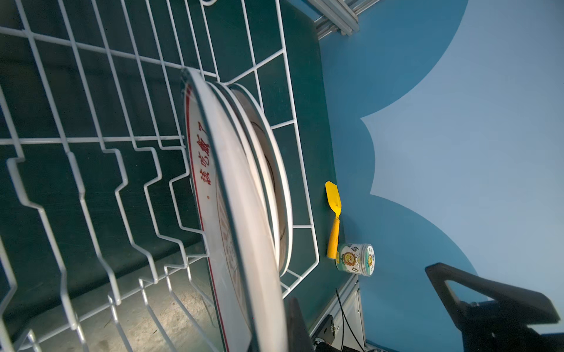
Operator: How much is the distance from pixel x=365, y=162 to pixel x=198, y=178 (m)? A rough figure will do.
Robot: It's about 0.56 metres.
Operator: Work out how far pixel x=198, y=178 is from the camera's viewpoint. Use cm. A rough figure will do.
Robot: Pixel x=198, y=178 sits about 16 centimetres away.
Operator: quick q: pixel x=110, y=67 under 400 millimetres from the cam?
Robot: yes
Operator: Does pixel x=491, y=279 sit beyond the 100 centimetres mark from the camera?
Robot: no
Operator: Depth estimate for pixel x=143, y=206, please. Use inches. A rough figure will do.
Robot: Roughly 9 inches from the viewpoint.
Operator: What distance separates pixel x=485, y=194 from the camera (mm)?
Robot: That's 450 millimetres.
